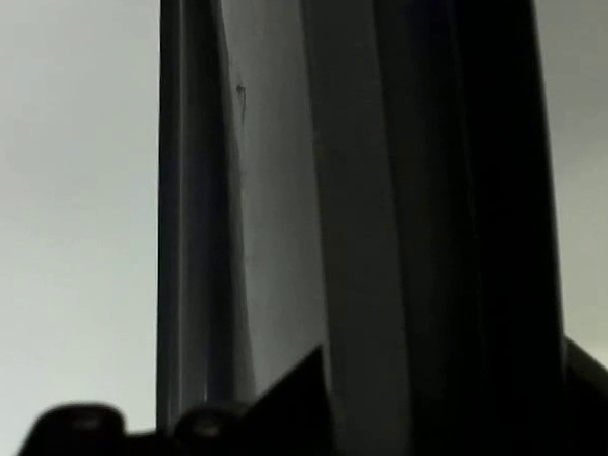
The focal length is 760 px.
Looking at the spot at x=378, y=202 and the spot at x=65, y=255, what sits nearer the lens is the spot at x=378, y=202.
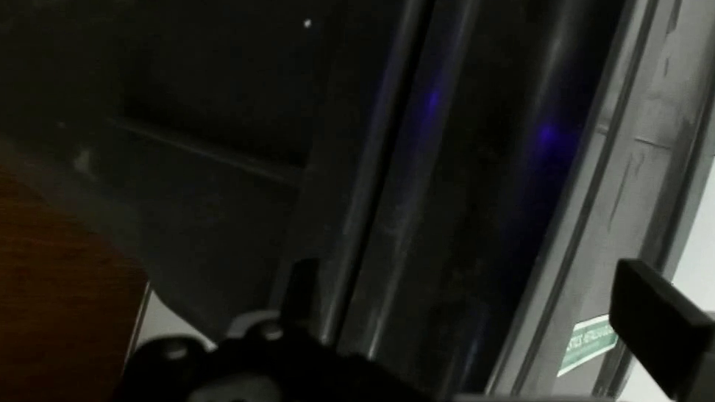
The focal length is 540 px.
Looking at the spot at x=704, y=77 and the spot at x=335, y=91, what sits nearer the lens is the spot at x=335, y=91.
